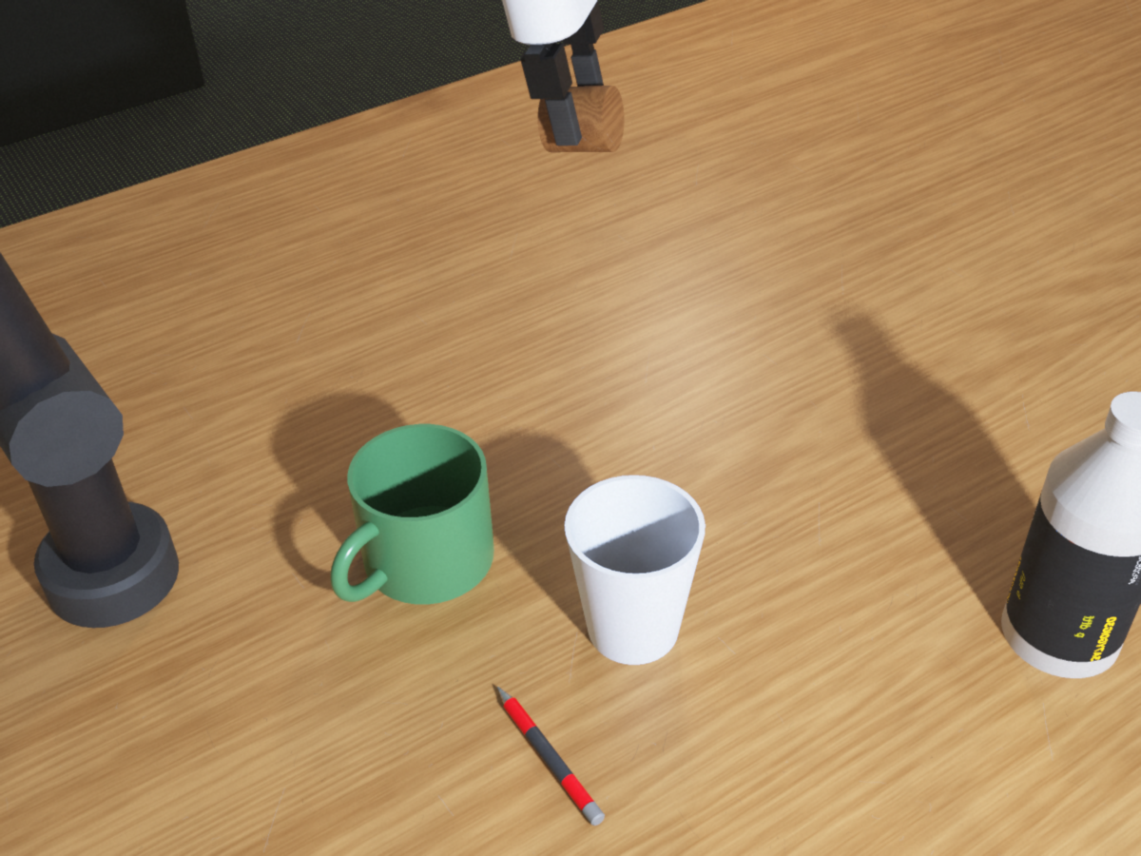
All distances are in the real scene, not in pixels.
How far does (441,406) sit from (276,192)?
335 mm

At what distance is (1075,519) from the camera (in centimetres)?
67.8

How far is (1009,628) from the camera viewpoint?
76.6cm

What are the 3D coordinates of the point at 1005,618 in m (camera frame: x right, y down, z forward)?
(0.259, 0.114, 0.772)

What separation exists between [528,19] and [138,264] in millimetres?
467

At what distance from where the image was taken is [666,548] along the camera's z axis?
770 mm

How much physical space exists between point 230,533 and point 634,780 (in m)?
0.32

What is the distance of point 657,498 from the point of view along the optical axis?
2.473 feet

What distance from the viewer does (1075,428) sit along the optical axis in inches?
35.65

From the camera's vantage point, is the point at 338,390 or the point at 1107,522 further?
the point at 338,390

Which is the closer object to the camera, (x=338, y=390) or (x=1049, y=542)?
(x=1049, y=542)

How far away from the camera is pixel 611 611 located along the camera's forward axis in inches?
28.55

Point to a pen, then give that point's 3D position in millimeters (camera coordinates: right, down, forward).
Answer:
(552, 759), at (-10, 181, 709)

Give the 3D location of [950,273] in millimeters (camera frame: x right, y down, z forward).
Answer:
(305, -124, 1042)

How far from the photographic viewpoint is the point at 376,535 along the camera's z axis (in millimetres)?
765

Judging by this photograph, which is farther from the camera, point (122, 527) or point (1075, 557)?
point (122, 527)

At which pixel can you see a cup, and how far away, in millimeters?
(634,543), 777 millimeters

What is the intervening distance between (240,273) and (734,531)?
0.48 metres

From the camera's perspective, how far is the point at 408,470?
2.734 feet
